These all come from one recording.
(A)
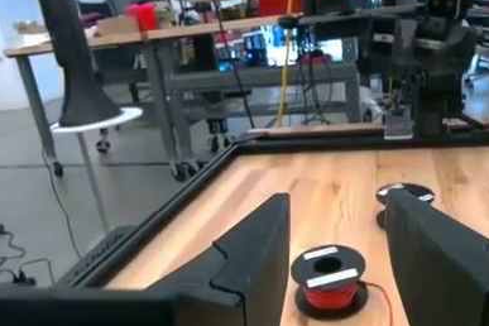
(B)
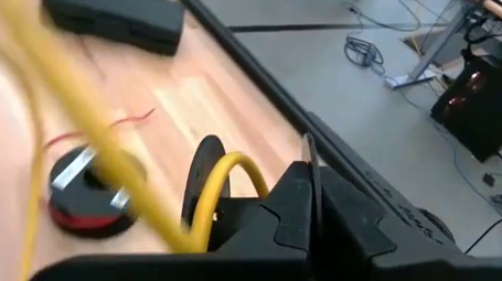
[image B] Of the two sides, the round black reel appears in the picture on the left.
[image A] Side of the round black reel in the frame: right.
